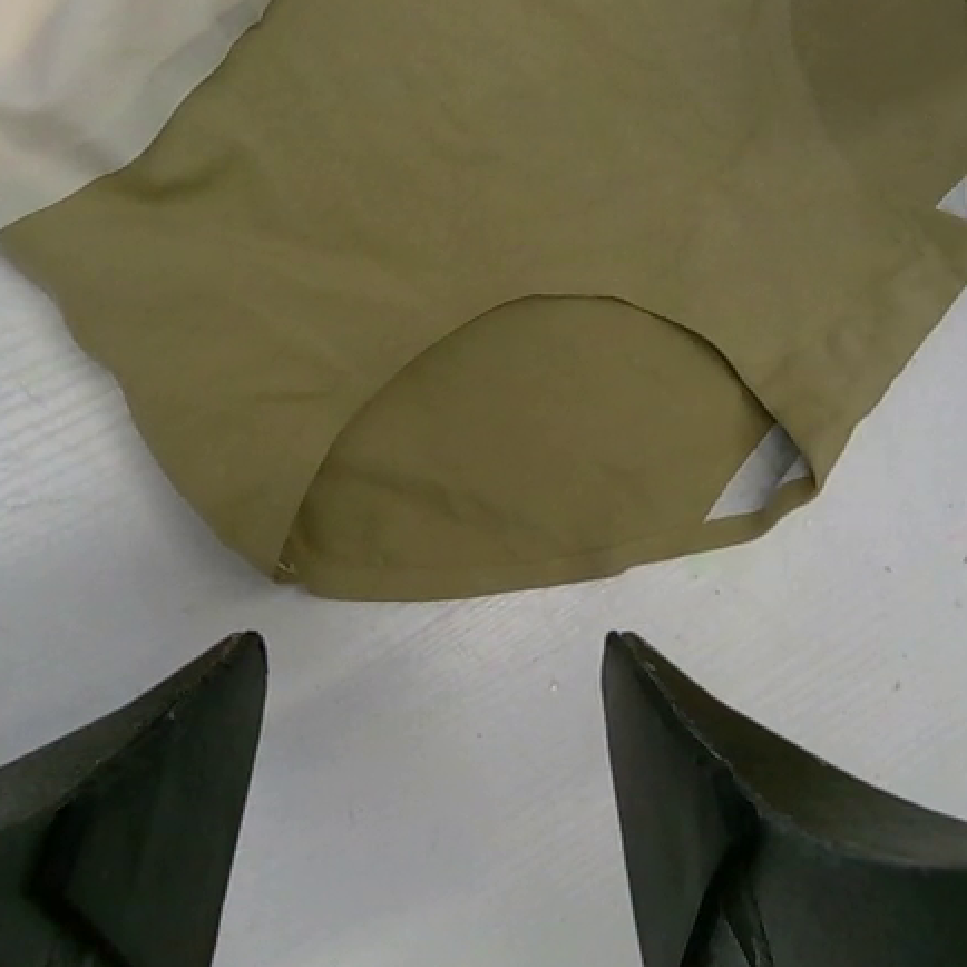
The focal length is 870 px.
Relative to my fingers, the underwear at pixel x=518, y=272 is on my right.
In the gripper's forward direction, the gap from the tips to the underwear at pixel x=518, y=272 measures 126 millimetres.
